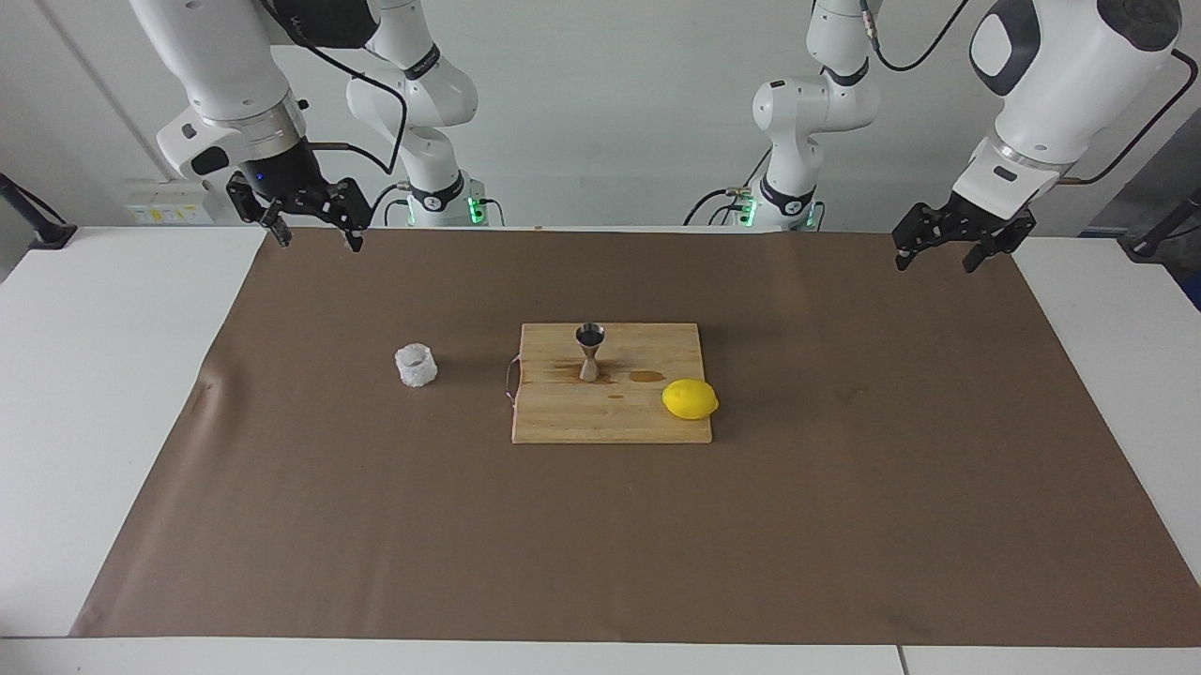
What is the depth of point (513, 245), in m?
1.23
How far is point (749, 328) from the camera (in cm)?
110.3
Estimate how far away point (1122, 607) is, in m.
0.82
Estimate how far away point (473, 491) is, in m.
0.90
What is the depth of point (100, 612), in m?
0.79
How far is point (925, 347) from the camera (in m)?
1.07
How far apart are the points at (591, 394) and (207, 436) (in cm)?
63.7
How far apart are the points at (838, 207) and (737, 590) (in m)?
1.60
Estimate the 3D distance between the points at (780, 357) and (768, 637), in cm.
47.6
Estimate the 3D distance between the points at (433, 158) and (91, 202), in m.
1.53
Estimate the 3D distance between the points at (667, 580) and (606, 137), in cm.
136.5
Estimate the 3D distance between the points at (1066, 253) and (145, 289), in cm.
190.1
